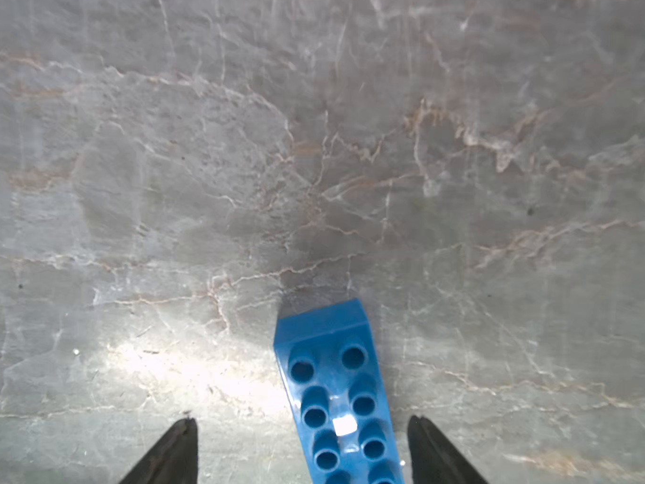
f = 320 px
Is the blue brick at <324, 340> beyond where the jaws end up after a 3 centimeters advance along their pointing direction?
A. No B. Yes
A
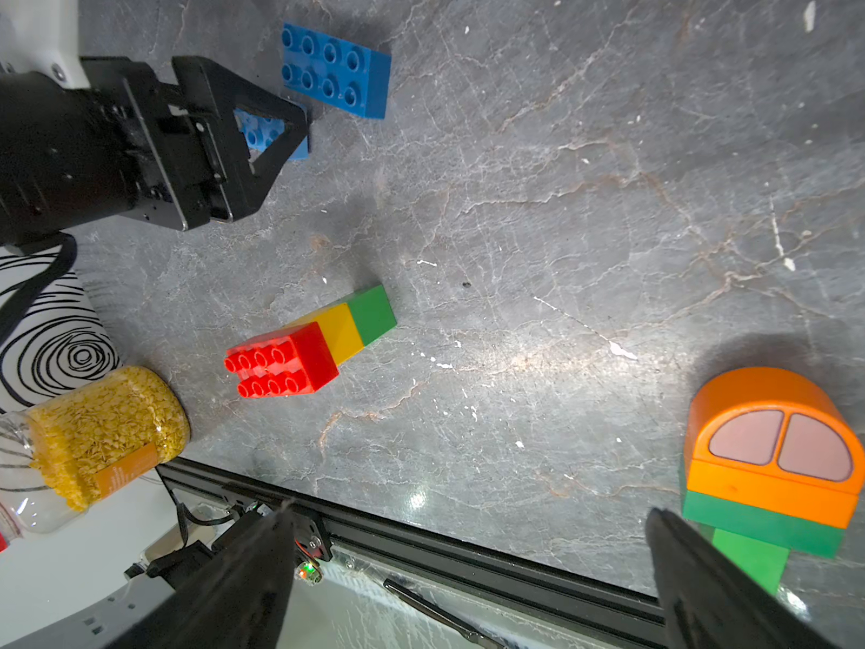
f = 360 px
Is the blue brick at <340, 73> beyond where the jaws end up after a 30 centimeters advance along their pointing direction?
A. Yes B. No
B
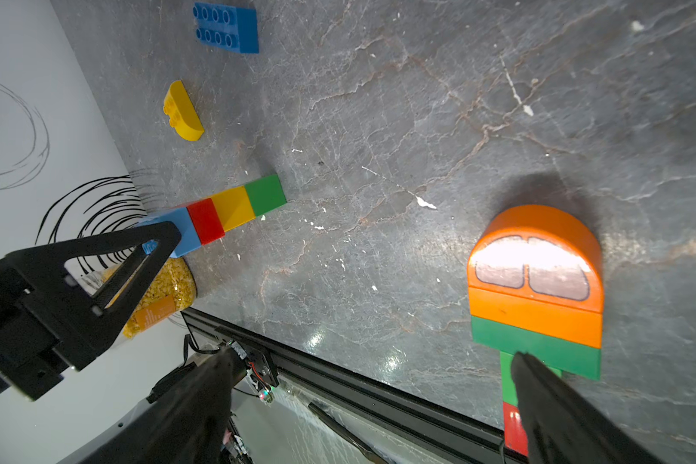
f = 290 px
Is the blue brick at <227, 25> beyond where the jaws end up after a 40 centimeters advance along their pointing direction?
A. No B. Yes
A
